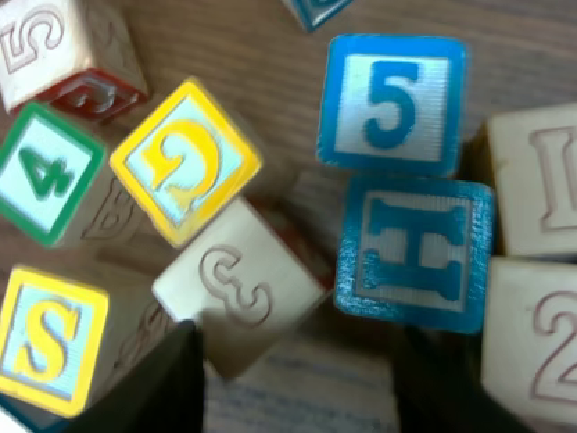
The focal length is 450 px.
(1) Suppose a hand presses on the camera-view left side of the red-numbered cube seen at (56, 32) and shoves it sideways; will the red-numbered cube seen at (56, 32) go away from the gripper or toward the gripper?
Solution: toward the gripper
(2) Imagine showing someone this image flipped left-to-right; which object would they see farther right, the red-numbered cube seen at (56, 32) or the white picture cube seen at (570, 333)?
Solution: the red-numbered cube
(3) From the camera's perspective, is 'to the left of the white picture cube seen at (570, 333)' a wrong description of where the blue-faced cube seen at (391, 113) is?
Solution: no
